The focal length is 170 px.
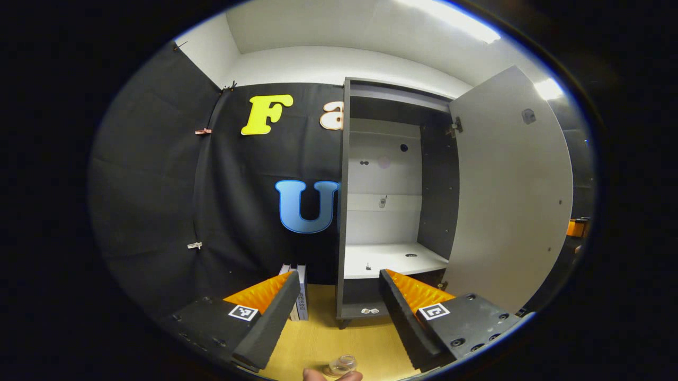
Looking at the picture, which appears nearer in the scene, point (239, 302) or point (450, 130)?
point (239, 302)

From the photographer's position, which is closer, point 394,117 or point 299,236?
point 394,117

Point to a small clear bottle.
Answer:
(342,364)

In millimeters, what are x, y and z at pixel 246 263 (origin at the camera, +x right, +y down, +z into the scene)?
(-513, 447, 767)

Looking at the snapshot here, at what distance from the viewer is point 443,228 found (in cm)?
48.1

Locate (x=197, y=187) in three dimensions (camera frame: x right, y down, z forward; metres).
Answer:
(-0.744, -0.037, 0.666)

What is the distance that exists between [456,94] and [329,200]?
149.4 cm

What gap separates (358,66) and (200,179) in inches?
53.14

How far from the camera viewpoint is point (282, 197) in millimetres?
785

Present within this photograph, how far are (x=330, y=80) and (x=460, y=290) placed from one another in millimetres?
1364

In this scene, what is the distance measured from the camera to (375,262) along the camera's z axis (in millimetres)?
473

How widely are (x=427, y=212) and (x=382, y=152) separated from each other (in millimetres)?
330

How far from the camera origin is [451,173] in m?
0.457

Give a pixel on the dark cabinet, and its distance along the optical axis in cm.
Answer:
(343, 211), 38.3 cm

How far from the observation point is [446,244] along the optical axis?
1.467 ft

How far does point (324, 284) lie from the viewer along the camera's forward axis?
0.785m

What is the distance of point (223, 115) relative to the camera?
73.4cm

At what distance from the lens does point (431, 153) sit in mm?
581

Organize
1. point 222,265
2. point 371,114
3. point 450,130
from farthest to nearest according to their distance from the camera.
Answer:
point 222,265
point 371,114
point 450,130
